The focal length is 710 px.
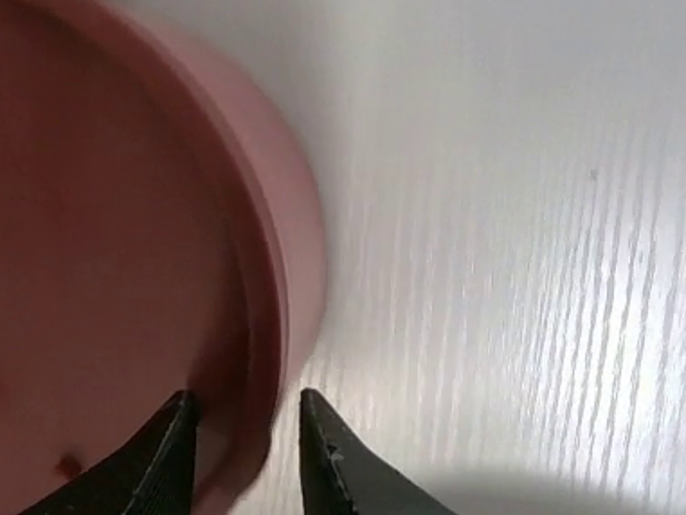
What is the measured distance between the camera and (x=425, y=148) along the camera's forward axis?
0.194 metres

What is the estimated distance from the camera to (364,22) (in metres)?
0.190

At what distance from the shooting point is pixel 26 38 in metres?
0.134

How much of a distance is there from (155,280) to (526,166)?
0.103 metres

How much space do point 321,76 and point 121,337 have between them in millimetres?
91

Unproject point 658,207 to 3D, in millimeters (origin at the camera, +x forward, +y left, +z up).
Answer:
(190, -80, 12)

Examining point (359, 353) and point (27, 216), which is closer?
point (27, 216)

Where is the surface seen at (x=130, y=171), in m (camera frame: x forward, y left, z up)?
(0.137, 0.042, 0.017)

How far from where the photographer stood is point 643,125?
7.38 inches

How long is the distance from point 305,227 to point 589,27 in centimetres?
8.6

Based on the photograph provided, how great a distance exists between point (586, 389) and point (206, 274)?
4.58 inches

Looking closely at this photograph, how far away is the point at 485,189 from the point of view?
194mm

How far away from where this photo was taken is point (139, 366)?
0.474 ft

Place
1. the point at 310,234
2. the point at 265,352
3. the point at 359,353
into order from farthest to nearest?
the point at 359,353, the point at 310,234, the point at 265,352

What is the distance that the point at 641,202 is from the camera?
190 millimetres

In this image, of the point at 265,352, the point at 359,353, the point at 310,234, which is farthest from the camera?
the point at 359,353

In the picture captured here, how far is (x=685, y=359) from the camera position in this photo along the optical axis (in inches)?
7.69

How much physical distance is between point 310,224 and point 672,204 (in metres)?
0.092

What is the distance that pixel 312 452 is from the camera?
11.6 cm

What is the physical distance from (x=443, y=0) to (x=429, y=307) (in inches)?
3.15

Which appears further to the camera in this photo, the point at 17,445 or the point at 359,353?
the point at 359,353

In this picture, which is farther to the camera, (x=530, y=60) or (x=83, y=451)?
(x=530, y=60)

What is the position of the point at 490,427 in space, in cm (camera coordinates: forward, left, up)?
(20.4, -4.2, -4.9)
